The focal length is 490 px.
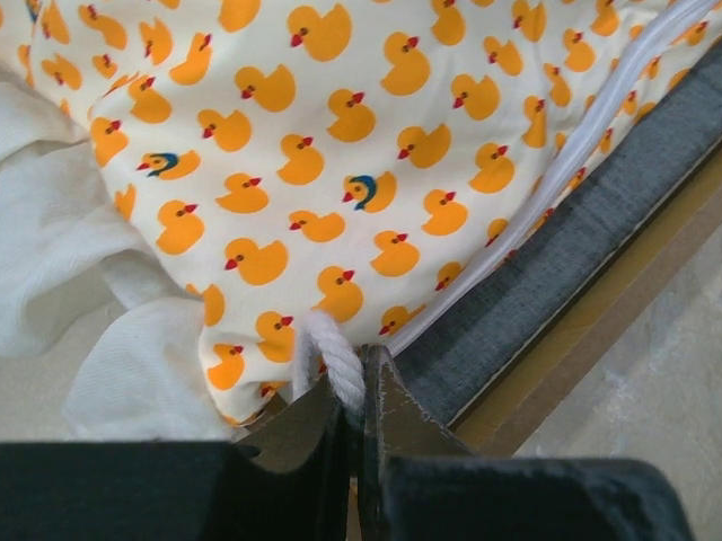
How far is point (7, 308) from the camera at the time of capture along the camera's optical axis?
6.40 inches

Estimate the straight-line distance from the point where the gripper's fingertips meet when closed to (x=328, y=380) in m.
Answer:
0.037

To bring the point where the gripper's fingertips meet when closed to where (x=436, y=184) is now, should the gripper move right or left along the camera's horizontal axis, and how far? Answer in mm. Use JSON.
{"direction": "right", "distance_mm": 22}

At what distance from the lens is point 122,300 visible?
17.1 cm

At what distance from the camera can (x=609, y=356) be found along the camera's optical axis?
0.853ft

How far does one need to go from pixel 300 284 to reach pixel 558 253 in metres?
0.110

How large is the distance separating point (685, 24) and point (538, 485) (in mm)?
229

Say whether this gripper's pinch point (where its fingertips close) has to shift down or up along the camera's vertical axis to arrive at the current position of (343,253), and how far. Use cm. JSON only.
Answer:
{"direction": "up", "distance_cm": 3.1}

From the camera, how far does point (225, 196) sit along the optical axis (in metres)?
0.147

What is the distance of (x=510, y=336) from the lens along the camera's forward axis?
0.183m

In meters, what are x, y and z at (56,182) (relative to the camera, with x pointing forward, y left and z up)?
(0.173, 0.105, 0.031)

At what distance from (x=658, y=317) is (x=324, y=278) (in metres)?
0.220

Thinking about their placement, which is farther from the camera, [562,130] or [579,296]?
[579,296]

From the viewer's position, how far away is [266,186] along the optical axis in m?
0.153

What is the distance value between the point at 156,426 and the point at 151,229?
0.214 feet

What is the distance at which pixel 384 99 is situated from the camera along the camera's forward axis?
13.8 centimetres

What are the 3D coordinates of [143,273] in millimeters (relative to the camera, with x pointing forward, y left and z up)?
(170, 74, -1)

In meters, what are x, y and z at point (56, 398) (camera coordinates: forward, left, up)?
(0.261, 0.158, -0.067)

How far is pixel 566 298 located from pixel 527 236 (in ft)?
0.120

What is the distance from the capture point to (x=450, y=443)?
0.244 ft

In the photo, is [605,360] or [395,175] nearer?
[395,175]

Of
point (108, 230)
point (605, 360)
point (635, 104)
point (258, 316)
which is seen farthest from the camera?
point (605, 360)

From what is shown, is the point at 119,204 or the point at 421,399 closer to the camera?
the point at 119,204

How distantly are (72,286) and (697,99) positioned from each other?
26.4 centimetres

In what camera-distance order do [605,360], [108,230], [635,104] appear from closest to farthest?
[108,230] < [635,104] < [605,360]

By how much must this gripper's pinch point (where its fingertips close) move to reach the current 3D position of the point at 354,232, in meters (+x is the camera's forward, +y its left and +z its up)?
(0.000, 0.003, 0.037)

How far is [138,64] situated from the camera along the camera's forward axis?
16.4cm
